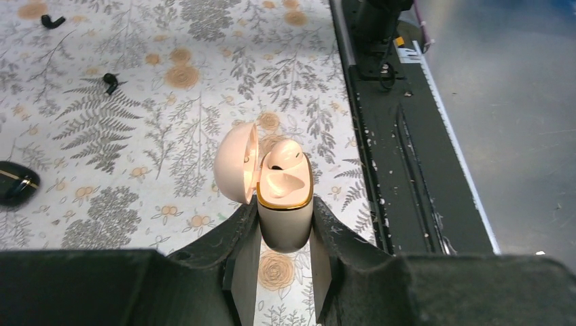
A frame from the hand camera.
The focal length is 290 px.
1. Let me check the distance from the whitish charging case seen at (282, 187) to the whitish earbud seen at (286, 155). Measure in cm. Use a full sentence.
The distance of the whitish charging case seen at (282, 187) from the whitish earbud seen at (286, 155) is about 1.8 centimeters.
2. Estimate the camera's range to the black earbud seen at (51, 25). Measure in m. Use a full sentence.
Relative to the camera, the black earbud seen at (51, 25) sits at a depth of 0.423 meters.
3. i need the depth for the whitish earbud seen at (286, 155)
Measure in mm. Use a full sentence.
The distance between the lens and the whitish earbud seen at (286, 155) is 131 millimeters.
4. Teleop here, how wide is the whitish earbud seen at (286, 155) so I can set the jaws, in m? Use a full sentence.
A gripper closing on the whitish earbud seen at (286, 155) needs an opening of about 0.016 meters.
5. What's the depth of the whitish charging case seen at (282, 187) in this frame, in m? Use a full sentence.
Seen from the camera, the whitish charging case seen at (282, 187) lies at a depth of 0.118 meters.
